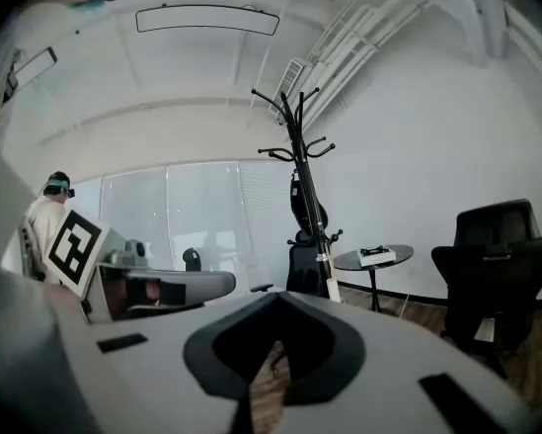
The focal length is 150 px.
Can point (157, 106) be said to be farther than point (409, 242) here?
Yes

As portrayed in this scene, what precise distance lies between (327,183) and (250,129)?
64.58 inches

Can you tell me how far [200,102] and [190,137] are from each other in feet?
2.564

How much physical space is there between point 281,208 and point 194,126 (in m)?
1.997

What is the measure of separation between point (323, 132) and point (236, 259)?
8.128ft

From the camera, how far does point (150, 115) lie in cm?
190.3

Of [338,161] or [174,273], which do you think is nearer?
[174,273]

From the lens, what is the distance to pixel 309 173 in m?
0.537

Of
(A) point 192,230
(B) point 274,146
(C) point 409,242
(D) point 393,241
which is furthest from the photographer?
(B) point 274,146

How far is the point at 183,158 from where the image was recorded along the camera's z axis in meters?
1.990

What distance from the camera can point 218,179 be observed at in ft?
6.911

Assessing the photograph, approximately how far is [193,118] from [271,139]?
1436mm

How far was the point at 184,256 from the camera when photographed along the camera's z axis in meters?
1.596

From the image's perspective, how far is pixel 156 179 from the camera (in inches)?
72.19

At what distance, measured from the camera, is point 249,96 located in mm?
2199

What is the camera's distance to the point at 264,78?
6.020ft

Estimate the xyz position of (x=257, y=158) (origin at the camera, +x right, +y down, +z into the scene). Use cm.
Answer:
(-22.8, -95.2, 234.2)

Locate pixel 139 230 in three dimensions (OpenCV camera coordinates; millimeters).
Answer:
(-1790, 185, 1662)

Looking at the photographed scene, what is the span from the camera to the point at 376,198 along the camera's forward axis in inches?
62.43

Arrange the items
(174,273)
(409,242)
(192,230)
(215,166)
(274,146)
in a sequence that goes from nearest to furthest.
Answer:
(174,273)
(409,242)
(192,230)
(215,166)
(274,146)

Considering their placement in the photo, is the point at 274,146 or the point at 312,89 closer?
the point at 312,89

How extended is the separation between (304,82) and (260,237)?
7.306 feet

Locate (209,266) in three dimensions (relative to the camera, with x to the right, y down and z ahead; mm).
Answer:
(-818, 657, 1863)
